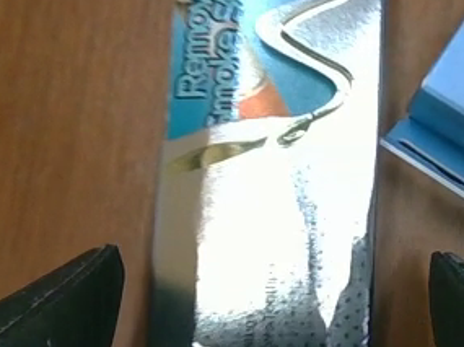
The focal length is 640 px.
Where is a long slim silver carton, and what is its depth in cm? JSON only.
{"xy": [262, 232], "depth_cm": 12.7}
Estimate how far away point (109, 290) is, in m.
0.14
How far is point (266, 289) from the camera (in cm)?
12.5
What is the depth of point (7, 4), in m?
0.18
